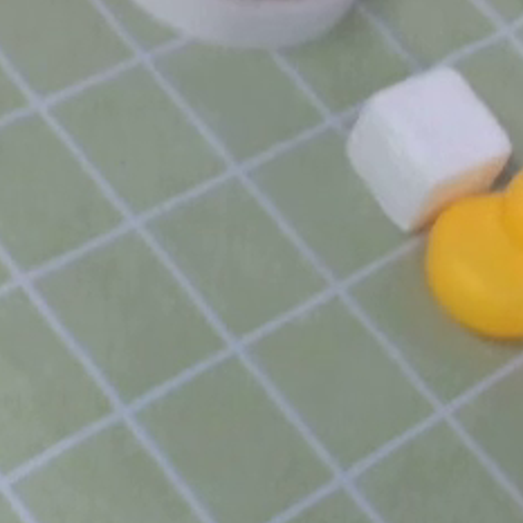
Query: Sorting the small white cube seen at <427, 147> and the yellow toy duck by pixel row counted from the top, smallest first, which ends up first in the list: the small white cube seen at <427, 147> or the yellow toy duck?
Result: the small white cube
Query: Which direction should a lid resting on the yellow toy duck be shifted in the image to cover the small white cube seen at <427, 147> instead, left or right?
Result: left
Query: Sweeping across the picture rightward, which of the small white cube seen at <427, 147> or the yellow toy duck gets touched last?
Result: the yellow toy duck
